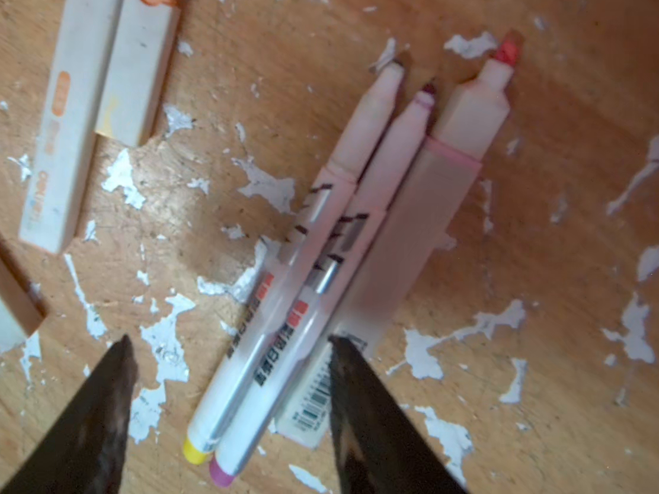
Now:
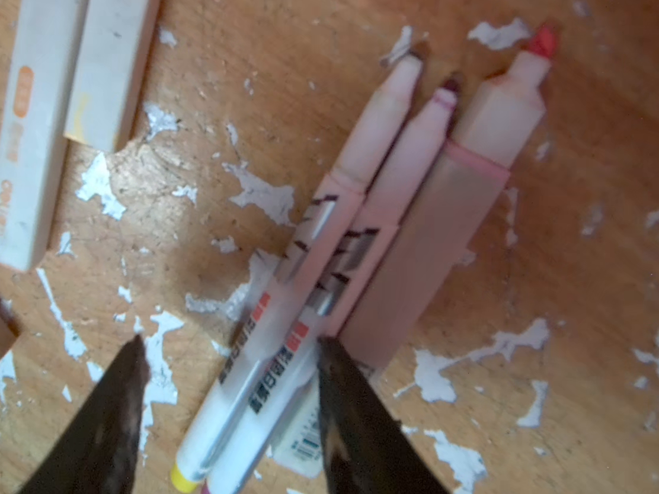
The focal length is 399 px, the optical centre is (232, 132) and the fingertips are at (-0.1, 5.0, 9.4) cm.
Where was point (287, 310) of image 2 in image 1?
[288, 289]
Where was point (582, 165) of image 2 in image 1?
[547, 159]
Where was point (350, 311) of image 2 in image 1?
[344, 290]
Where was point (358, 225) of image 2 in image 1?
[350, 211]
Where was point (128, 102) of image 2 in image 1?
[150, 103]
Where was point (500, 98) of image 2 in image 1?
[471, 100]
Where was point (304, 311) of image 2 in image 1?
[304, 290]
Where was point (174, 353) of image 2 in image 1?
[186, 333]
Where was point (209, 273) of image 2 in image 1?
[219, 258]
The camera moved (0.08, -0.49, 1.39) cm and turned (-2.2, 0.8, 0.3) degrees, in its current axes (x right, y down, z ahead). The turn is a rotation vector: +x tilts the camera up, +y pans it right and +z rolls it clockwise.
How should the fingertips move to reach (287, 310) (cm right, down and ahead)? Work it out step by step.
In image 1: (288, 289)
Lens distortion: small
Without the rotation = (288, 289) rotated by (2.2, -0.8, -0.3) degrees = (282, 271)
Parallax in y = 271 - 310 = -39 px
Pixels from centre = 271 - 132 = 139 px
Depth = (focal length · move down - pixels from centre · move ahead) / parallax = (399 · (-0.49) - 139 · 1.39) / (-39) = (-195.51 - 193.21) / (-39) = -388.72 / (-39) = 10.0 cm
Right of the camera ≈ 1.4 cm
Down from the camera ≈ 4.2 cm
From the fingertips = (right, down, depth) - fingertips = (1.4, 4.2, 10.0) - (-0.1, 5.0, 9.4) = (1.5, -0.8, 0.6) cm
Would closing now pinch that exact spot? maybe
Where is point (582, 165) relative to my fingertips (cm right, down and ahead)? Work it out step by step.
In image 1: (547, 159)
Lens distortion: small
Without the rotation = (547, 159) rotated by (2.2, -0.8, -0.3) degrees = (538, 142)
Parallax in x = 538 - 582 = -44 px
Pixels from centre = 538 - 232 = 306 px
Depth = (focal length · move right - pixels from centre · move ahead) / parallax = (399 · 0.08 - 306 · 1.39) / (-44) = (31.92 - 425.34) / (-44) = -393.42 / (-44) = 8.9 cm
Right of the camera = (x - centre x) · depth / focal length = (582 - 232) · 8.9 / 399 = 7.8 cm
Down from the camera = (y - centre y) · depth / focal length = (165 - 132) · 8.9 / 399 = 0.7 cm
From the fingertips = (right, down, depth) - fingertips = (7.8, 0.7, 8.9) - (-0.1, 5.0, 9.4) = (7.9, -4.3, -0.5) cm
Would closing now pinch that exact spot? no
